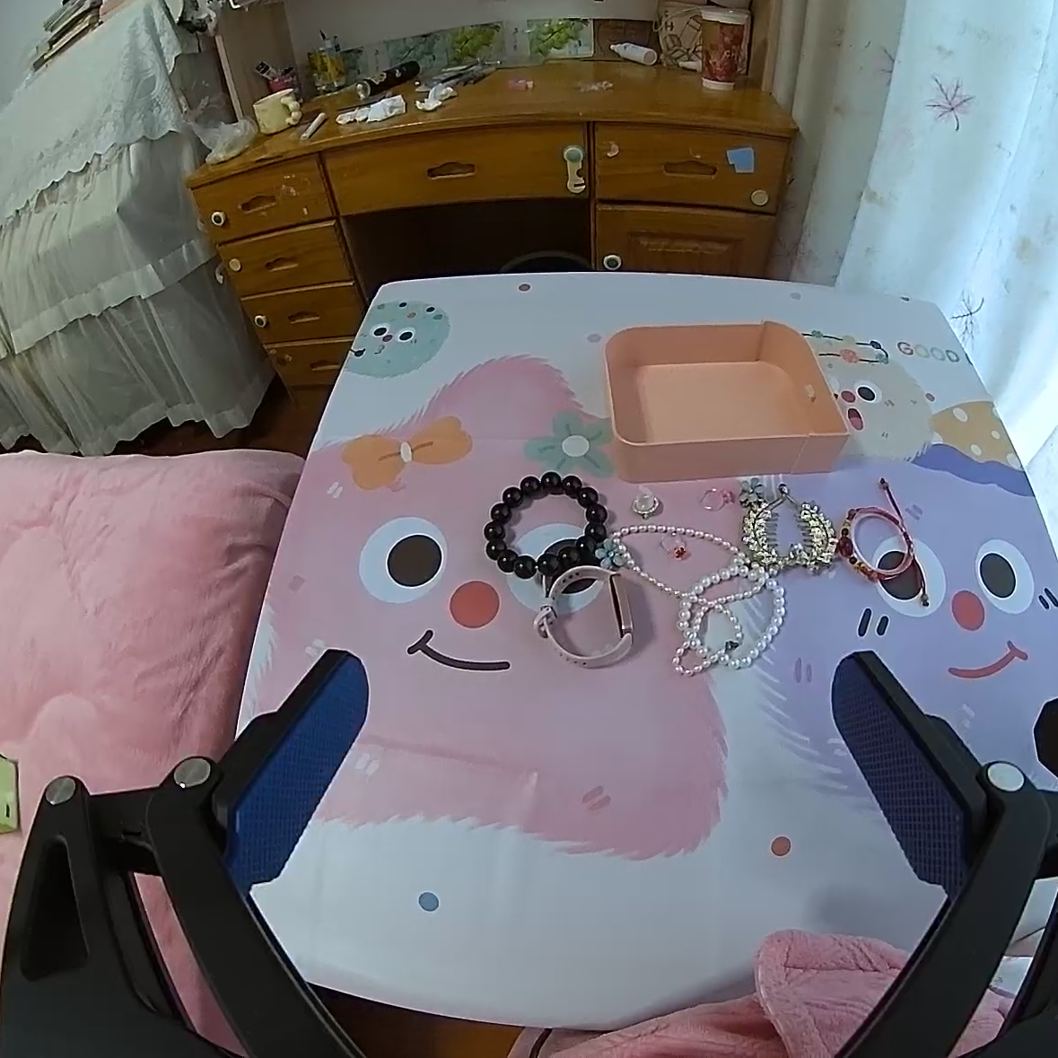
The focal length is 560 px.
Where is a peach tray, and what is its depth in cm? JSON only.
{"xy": [703, 399], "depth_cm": 45.7}
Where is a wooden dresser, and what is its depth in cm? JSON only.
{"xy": [639, 172], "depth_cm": 82.1}
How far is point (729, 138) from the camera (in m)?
0.75
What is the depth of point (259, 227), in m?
0.88
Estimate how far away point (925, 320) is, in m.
0.54
